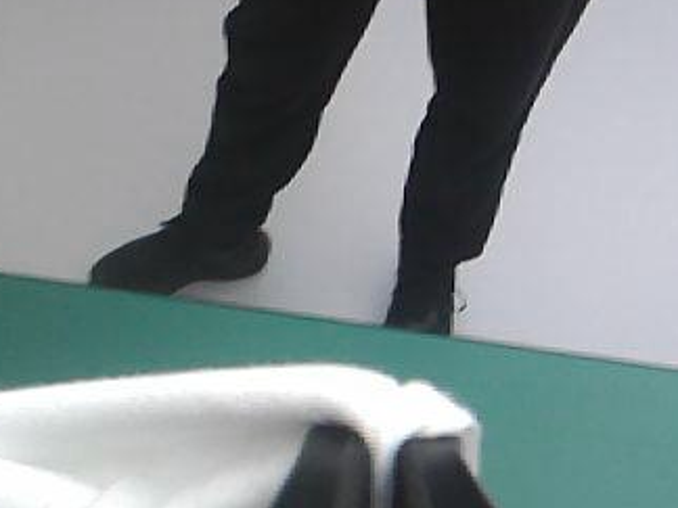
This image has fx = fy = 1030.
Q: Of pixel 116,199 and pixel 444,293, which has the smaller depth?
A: Pixel 444,293
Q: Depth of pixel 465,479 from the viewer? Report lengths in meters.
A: Roughly 0.10 m
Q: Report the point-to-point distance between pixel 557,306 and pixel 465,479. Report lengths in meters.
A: Roughly 1.72 m
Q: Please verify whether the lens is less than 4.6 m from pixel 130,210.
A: Yes
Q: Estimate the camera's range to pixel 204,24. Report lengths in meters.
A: Roughly 2.33 m
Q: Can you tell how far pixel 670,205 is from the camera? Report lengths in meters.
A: Roughly 1.95 m
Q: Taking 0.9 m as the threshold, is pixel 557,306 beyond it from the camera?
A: Yes
